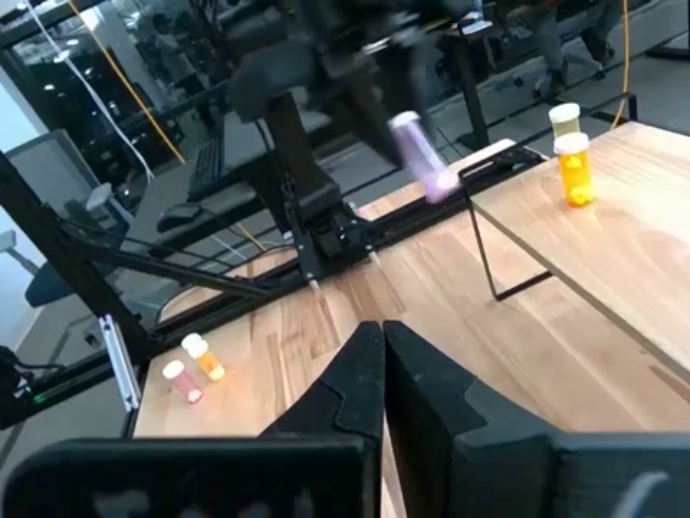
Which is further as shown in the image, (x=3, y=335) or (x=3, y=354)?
(x=3, y=335)

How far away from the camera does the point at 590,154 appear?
484 mm

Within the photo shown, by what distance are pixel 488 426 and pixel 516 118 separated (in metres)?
3.335

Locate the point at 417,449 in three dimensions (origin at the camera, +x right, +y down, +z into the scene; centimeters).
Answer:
(1.2, 3.1, 7.6)

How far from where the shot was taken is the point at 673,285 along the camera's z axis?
311mm

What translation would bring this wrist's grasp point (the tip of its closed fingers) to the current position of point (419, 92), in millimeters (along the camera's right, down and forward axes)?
(42, -135, 218)

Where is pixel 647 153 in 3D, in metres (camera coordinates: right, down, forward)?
(0.291, -0.102, 0.447)

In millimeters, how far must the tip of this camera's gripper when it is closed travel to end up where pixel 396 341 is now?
18

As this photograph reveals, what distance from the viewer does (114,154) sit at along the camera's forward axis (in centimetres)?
335.0

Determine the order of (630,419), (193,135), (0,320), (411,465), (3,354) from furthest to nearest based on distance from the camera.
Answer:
(193,135)
(0,320)
(3,354)
(630,419)
(411,465)

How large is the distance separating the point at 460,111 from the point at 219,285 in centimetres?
320.3

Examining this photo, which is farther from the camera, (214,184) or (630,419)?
(214,184)

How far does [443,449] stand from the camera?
2.49 inches

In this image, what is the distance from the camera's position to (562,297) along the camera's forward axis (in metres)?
0.543

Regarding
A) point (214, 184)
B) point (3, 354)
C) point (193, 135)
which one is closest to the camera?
point (3, 354)

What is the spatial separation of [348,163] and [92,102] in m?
1.888

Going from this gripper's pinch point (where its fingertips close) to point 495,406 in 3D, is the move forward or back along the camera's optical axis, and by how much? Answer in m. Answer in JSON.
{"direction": "back", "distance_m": 0.044}

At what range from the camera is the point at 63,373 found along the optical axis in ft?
2.661

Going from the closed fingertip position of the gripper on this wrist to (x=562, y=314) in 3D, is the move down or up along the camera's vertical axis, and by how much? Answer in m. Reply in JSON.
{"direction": "down", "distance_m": 0.044}

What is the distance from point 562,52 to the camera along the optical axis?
321.7cm

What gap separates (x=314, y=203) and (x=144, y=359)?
0.389 metres

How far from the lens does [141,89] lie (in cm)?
338.8

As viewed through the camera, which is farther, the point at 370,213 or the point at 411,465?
the point at 370,213

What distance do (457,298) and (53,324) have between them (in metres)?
3.323

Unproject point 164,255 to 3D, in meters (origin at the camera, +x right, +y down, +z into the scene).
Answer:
(-0.414, -0.008, 1.069)

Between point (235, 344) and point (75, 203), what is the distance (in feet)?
7.560

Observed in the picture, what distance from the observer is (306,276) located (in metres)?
0.758
